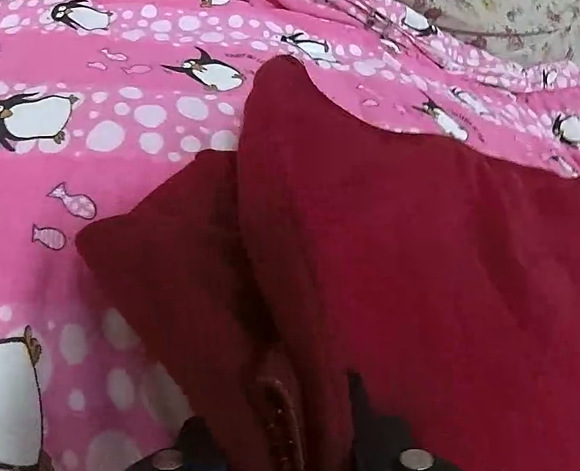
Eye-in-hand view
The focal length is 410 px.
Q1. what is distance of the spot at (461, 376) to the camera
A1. around 0.140 m

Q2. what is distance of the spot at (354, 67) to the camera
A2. around 0.319 m

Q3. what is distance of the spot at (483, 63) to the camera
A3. around 0.430 m

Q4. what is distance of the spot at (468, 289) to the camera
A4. around 0.166 m

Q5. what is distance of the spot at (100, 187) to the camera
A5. around 0.153 m

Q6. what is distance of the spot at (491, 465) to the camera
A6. around 0.119 m

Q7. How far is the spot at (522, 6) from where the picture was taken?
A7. around 0.428 m

